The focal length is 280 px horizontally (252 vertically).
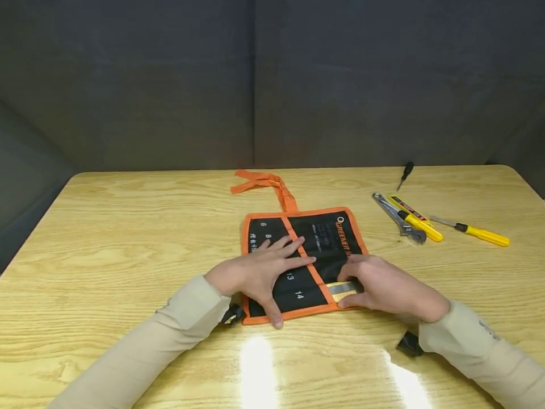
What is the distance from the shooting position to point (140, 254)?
49.5 centimetres

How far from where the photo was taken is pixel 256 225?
505mm

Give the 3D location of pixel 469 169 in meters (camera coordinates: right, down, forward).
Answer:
(0.455, -0.090, 0.601)

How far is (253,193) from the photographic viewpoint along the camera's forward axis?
572mm

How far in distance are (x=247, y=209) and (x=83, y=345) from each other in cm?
31.9

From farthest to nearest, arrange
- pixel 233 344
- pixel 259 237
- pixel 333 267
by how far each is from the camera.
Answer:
pixel 259 237 → pixel 333 267 → pixel 233 344

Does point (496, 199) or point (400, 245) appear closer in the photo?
point (400, 245)

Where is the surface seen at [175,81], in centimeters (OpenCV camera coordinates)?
(-14.7, -20.9, 43.9)

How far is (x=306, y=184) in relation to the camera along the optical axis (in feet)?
1.924

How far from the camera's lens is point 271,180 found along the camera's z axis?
587mm

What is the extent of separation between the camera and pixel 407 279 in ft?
1.077

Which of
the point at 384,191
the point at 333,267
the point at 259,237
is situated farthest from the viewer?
the point at 384,191

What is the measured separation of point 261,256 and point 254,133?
0.273 meters

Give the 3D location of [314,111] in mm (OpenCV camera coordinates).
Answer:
(71, -174, 466)

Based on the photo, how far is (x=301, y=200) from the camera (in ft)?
1.823

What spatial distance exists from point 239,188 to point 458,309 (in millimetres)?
432

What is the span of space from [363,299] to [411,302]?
2.69 inches

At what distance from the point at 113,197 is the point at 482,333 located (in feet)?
2.148

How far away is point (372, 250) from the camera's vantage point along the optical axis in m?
0.465

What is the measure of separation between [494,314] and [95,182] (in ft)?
2.534

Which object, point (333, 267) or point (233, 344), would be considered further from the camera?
point (333, 267)

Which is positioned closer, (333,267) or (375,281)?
(375,281)

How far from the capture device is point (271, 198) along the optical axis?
0.559 metres
